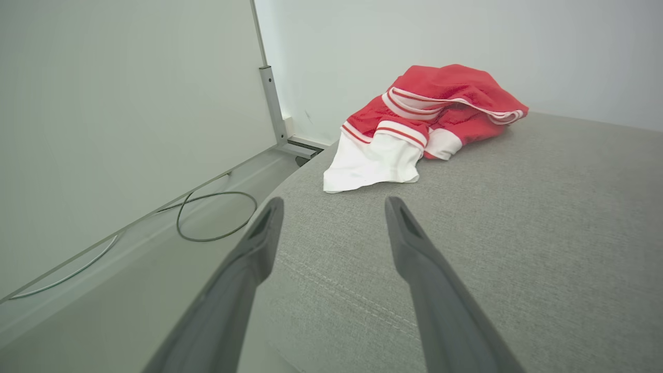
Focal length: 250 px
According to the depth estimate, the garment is 34.2 cm from the camera.
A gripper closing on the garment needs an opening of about 10.9 cm.
